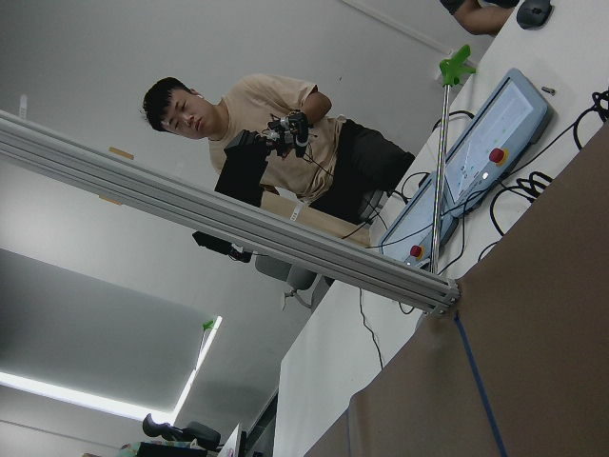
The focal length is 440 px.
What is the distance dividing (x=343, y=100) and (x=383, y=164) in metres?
1.118

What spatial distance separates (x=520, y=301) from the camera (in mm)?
610

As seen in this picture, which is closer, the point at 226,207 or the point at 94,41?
the point at 226,207

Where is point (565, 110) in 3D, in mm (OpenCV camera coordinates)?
(480, -215, 811)

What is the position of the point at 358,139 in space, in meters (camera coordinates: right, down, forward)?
(0.201, -0.334, 1.679)

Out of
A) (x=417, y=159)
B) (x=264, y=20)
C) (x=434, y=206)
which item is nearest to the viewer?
(x=434, y=206)

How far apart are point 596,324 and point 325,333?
45.23 inches

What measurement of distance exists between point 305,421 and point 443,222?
853 mm

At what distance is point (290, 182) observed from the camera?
5.861 feet

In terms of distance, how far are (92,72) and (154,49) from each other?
1.287 ft

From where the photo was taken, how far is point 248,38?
7.603ft

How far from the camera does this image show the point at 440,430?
2.204 feet

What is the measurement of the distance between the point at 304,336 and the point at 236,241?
47.06 inches

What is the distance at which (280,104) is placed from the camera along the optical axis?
5.546 feet

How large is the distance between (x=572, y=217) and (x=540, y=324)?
0.478 ft

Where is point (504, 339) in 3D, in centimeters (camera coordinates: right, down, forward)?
(27.7, 15.6, 61.2)

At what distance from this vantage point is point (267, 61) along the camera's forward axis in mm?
2383

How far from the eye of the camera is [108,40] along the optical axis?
2.340 m

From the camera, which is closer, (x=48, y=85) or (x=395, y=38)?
(x=395, y=38)

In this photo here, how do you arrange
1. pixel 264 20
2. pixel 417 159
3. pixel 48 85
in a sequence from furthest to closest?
pixel 48 85 > pixel 264 20 > pixel 417 159

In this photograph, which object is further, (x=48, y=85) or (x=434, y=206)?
(x=48, y=85)

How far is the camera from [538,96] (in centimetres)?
85.1

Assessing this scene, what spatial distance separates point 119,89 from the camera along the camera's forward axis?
2492 millimetres
